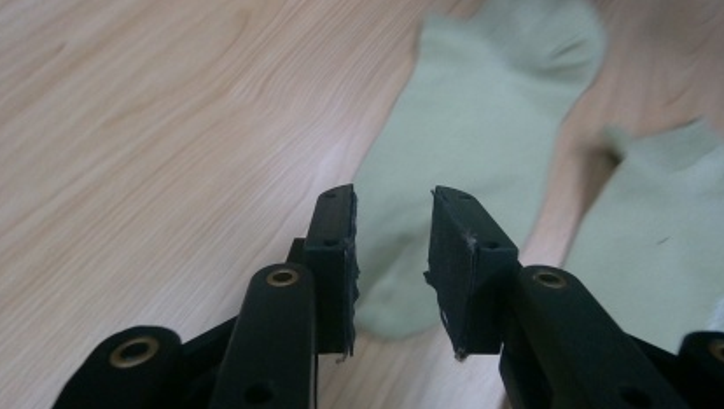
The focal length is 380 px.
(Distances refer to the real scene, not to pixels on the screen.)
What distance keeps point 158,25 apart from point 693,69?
299mm

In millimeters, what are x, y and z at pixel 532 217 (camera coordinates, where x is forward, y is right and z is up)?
(164, 74, -6)

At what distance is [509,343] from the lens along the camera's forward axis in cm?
7.5

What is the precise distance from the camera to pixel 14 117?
0.576 feet

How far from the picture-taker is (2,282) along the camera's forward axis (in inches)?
5.54

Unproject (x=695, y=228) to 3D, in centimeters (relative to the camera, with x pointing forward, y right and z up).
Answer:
(16.4, 14.4, -1.0)

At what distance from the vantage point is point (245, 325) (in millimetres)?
62

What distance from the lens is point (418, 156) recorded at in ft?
0.578

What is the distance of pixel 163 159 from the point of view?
0.168 m

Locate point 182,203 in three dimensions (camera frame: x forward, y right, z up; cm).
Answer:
(15.9, -7.6, 0.0)

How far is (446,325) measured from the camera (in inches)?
3.59

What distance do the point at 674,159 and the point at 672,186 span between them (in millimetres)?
15

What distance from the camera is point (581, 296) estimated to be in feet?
0.224

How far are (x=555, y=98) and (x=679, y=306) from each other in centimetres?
10.9

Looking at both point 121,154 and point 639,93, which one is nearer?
point 121,154

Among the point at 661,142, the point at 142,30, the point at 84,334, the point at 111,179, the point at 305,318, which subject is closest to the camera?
the point at 305,318

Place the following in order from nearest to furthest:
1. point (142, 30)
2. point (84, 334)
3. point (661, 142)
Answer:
point (84, 334), point (661, 142), point (142, 30)

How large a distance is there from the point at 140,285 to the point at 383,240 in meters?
0.095

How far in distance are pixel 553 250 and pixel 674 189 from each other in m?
0.069

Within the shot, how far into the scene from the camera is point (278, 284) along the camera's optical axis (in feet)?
0.238

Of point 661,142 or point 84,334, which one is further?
point 661,142

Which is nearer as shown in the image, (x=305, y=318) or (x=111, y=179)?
(x=305, y=318)

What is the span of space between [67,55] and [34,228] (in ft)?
0.331
